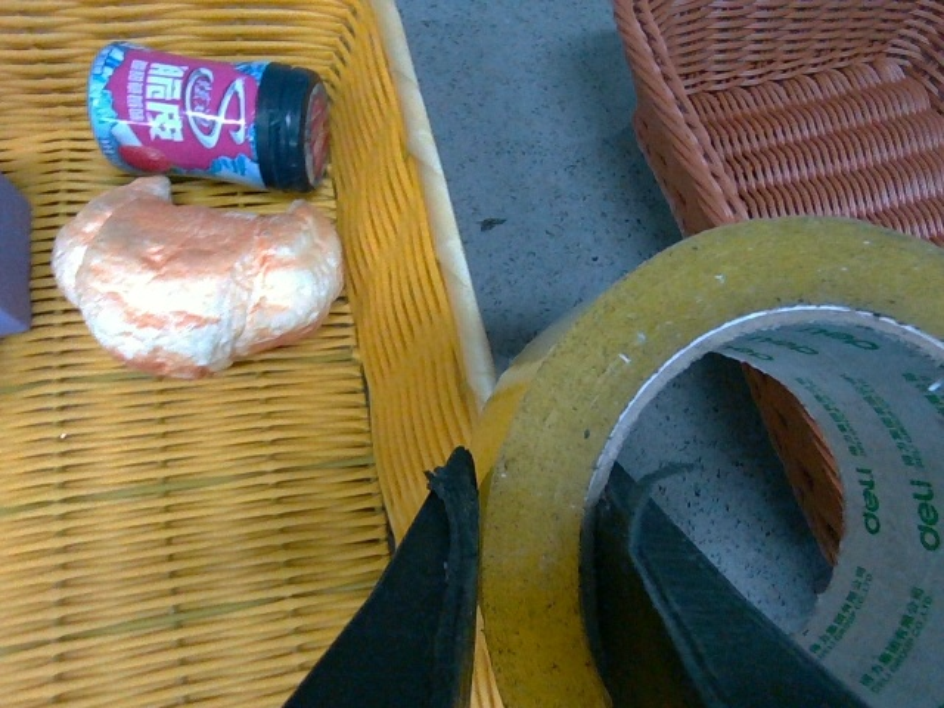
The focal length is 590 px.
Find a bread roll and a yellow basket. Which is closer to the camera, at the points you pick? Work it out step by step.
Bread roll: pixel (185, 291), depth ≈ 18.5 cm
Yellow basket: pixel (195, 527), depth ≈ 20.8 cm
Compare the depths: 18.5 < 20.8
Closer to the camera: bread roll
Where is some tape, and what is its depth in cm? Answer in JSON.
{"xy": [828, 303], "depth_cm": 8.6}
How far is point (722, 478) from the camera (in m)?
0.249
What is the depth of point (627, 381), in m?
0.084
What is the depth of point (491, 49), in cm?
31.8
